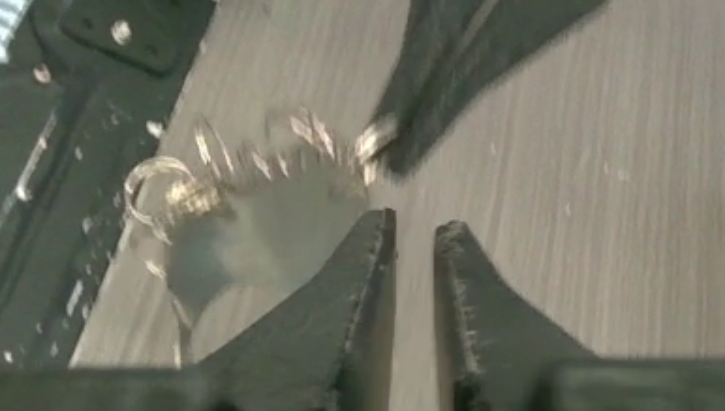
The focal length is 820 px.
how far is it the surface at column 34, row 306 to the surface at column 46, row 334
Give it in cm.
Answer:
1.6 cm
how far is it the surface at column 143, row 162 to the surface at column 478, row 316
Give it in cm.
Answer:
41.6 cm
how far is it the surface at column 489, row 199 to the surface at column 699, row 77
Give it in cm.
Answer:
26.8 cm
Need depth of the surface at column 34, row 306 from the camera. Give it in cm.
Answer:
44.2 cm
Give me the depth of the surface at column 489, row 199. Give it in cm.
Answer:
57.2 cm
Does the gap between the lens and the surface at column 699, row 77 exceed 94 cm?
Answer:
No
